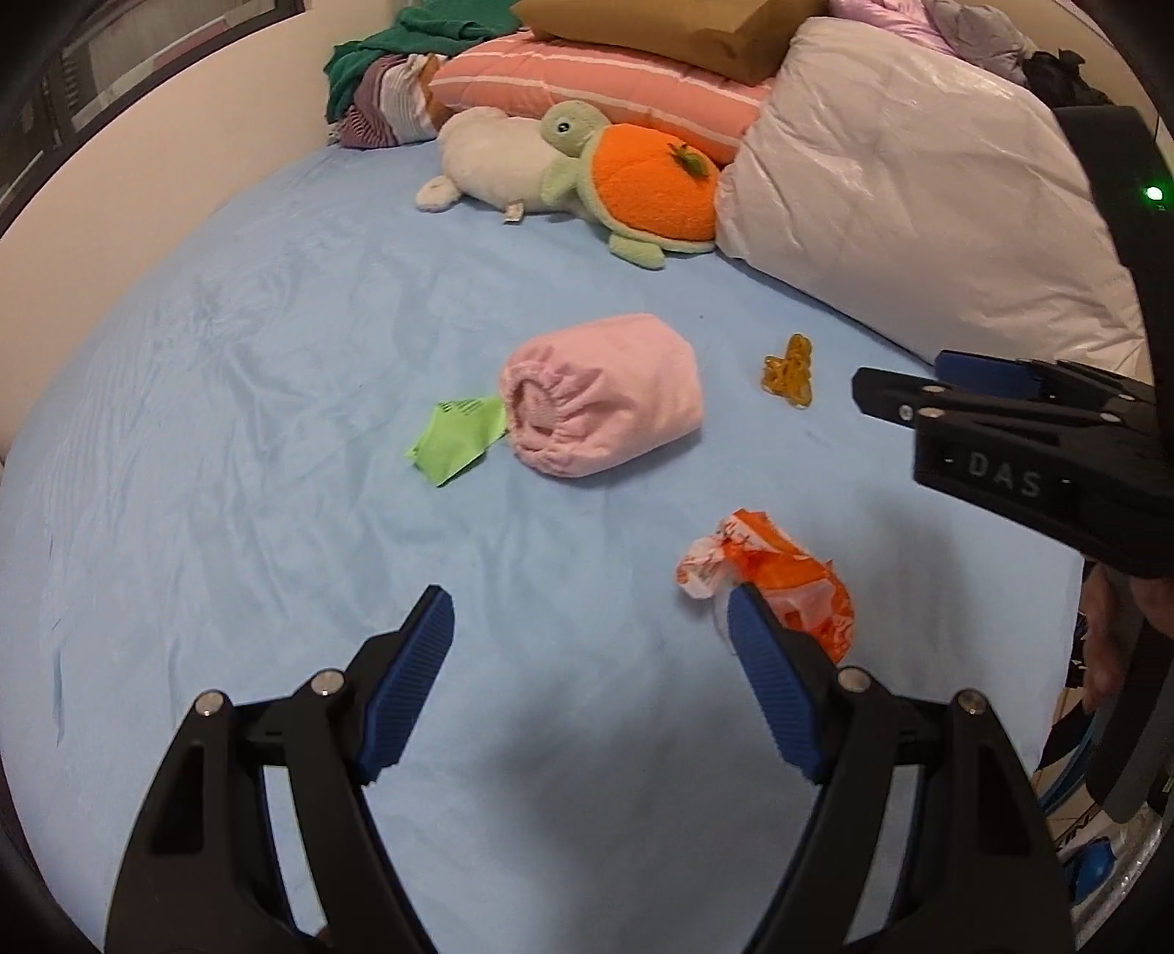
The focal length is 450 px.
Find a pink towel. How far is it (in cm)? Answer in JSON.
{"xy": [593, 395], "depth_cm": 23.4}
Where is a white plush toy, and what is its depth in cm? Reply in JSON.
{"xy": [495, 157], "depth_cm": 41.0}
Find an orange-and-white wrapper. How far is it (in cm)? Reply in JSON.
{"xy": [748, 548], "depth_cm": 20.0}
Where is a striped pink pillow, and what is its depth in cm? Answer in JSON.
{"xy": [695, 97], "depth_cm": 33.3}
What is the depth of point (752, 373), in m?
0.322
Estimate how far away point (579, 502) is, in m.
0.271
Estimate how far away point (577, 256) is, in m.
0.403
